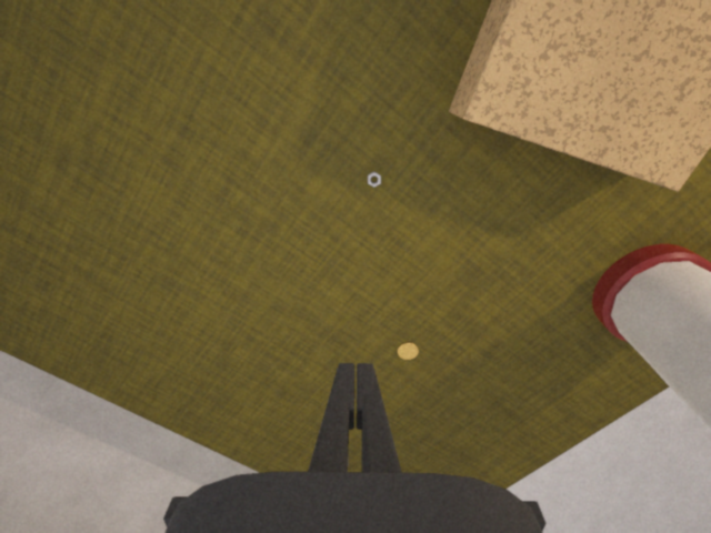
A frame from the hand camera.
The estimated distance from the surface at x=574, y=228 to the box at x=598, y=81 is 125 mm.
The z-distance from the camera to the nut at x=372, y=174 is 285 mm.
The coin at x=408, y=350 sits 365 mm from the camera.
